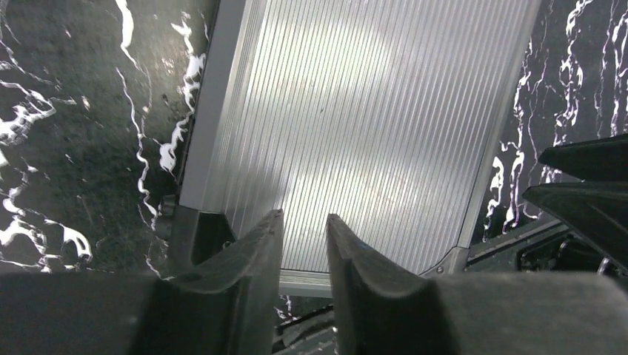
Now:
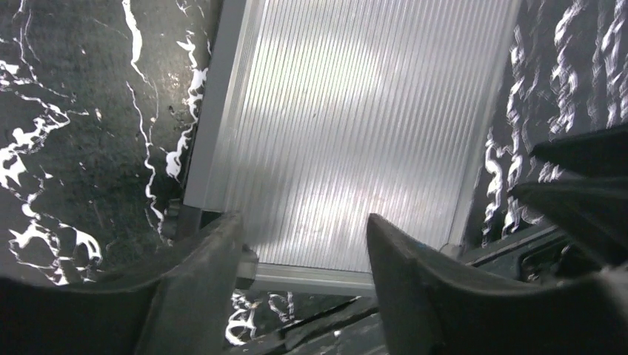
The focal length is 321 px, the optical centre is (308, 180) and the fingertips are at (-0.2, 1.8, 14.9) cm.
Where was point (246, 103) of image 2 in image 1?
[249, 96]
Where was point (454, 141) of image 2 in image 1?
[468, 138]
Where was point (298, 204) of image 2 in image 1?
[302, 205]
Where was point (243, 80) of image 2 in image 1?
[245, 71]
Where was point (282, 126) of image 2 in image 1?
[287, 121]
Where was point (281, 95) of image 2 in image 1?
[287, 88]
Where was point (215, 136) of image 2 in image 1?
[214, 132]
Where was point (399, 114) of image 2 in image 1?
[411, 109]
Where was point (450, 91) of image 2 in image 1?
[466, 85]
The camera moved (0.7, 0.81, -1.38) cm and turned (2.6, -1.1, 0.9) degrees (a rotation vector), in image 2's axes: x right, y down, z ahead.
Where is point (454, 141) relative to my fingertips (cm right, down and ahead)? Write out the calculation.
Match in image 1: (468, 138)
Lens distortion: small
Corrected for the turn = (468, 138) rotated by (-2.6, 1.1, -0.9) degrees = (474, 150)
Parallax in x = 474 − 454 = 20 px
Pixels from centre = 474 − 308 = 166 px
Depth = (focal length × move right − pixels from centre × move ahead) / parallax = (321 × 0.7 − 166 × (-1.38)) / 20 = (224.7 − (-229.08)) / 20 = 453.78 / 20 = 22.7 cm
Right of the camera = (x − centre x) × depth / focal length = (454 − 308) × 22.7 / 321 = 10.3 cm
Down from the camera = (y − centre y) × depth / focal length = (141 − 180) × 22.7 / 321 = -2.8 cm
Offset = (right, down, depth) − fingertips = (10.3, -2.8, 22.7) − (-0.2, 1.8, 14.9) = (10.5, -4.6, 7.8) cm
Is that point where the fingertips would close? no
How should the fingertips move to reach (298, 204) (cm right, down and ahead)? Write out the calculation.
Match in image 1: (302, 205)
Lens distortion: small
Corrected for the turn = (302, 205) rotated by (-2.6, 1.1, -0.9) degrees = (309, 220)
Parallax in y = 220 − 204 = 16 px
Pixels from centre = 220 − 180 = 40 px
Depth = (focal length × move down − pixels from centre × move ahead) / parallax = (321 × 0.81 − 40 × (-1.38)) / 16 = (260.01 − (-55.2)) / 16 = 315.21 / 16 = 19.7 cm
Right of the camera = (x − centre x) × depth / focal length = (298 − 308) × 19.7 / 321 = -0.6 cm
Down from the camera = (y − centre y) × depth / focal length = (204 − 180) × 19.7 / 321 = 1.5 cm
Offset = (right, down, depth) − fingertips = (-0.6, 1.5, 19.7) − (-0.2, 1.8, 14.9) = (-0.4, -0.3, 4.8) cm
Is that point where the fingertips would close? no
